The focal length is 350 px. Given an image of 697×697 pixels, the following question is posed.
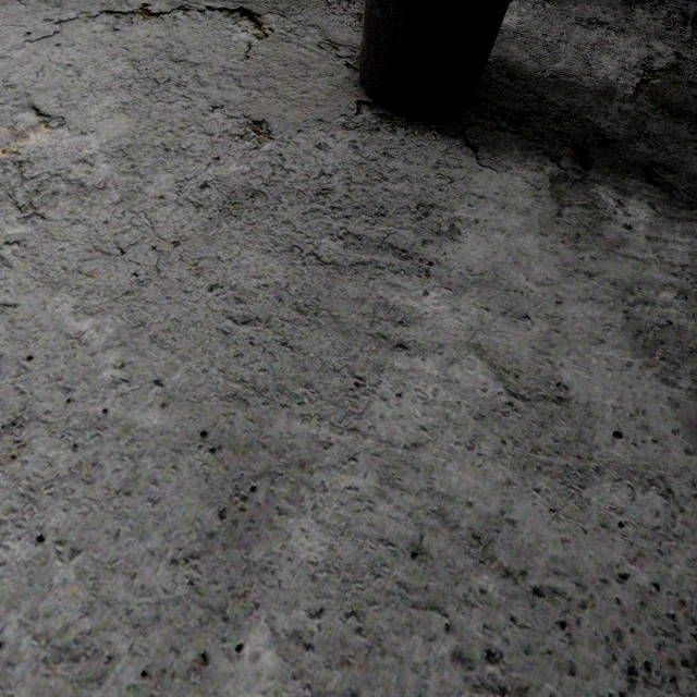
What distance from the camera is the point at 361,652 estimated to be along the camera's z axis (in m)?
0.87

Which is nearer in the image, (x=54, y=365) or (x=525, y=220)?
(x=54, y=365)

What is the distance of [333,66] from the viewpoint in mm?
1731

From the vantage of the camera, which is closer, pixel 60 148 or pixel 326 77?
pixel 60 148

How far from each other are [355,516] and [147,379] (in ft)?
2.49

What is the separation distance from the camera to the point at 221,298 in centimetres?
121

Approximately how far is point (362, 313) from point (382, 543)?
0.72 meters

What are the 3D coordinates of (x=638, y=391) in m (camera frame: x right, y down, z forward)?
(0.99, 0.15, 1.18)

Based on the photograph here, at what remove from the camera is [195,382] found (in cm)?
110

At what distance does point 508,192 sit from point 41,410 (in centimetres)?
186

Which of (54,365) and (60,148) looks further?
(60,148)

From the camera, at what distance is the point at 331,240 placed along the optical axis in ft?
4.39

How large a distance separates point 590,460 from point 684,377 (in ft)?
1.64

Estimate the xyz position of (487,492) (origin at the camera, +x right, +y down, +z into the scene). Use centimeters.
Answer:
(41, 43, 103)

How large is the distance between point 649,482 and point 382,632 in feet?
3.00

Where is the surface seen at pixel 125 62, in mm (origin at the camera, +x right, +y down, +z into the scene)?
(-1050, -1347, 1643)

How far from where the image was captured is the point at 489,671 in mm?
873

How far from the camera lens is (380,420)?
1.09 m

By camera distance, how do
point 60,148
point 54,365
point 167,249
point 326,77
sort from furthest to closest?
point 326,77, point 60,148, point 167,249, point 54,365

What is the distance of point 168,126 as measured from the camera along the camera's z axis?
1.50 m

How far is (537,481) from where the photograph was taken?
3.45ft

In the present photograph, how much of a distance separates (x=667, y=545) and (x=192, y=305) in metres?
1.64

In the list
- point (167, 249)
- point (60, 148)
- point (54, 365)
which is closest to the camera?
point (54, 365)
